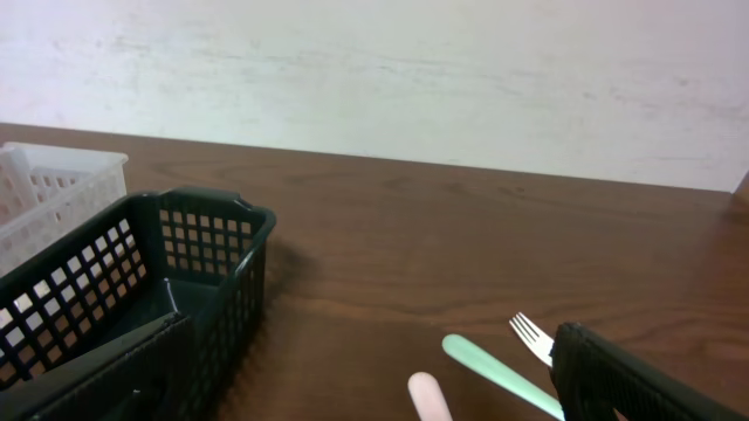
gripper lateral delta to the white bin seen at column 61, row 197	Left: 24.2 centimetres.
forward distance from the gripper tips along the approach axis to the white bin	19.6 centimetres.
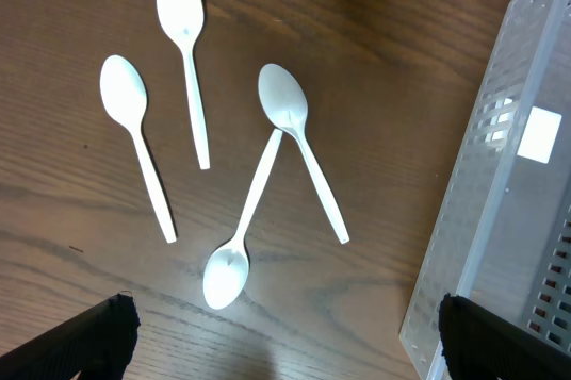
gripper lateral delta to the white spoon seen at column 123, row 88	Left: 13.7 centimetres.
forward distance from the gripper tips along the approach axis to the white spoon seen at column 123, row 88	23.0 centimetres.
